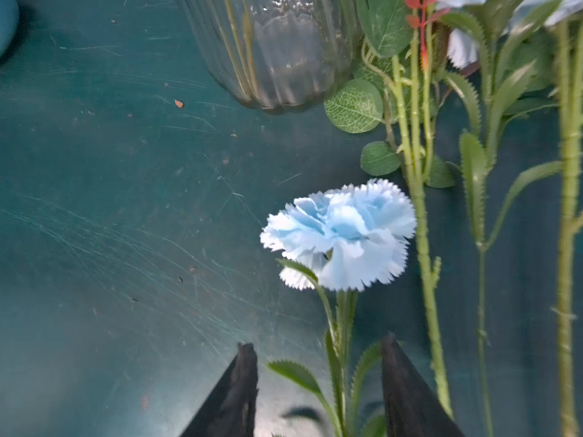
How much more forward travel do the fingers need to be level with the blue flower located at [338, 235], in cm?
4.0cm
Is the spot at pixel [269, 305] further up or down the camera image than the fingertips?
up
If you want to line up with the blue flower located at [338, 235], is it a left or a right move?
right
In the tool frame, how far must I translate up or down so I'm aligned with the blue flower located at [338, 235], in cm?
2.4cm up
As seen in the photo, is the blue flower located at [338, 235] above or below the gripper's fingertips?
above
